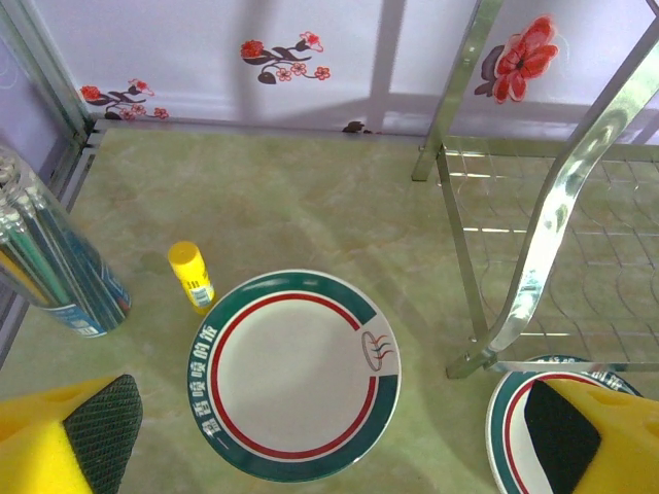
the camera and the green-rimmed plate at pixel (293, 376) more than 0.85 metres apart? No
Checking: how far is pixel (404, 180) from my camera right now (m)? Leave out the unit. 0.547
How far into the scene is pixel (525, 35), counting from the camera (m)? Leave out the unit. 0.491
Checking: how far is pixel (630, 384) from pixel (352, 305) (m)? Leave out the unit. 0.300
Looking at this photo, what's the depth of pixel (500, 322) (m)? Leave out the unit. 0.304
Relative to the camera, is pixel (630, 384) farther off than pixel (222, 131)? No
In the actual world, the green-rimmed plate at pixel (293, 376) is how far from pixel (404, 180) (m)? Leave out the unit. 0.297
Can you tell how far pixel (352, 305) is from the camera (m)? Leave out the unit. 0.424
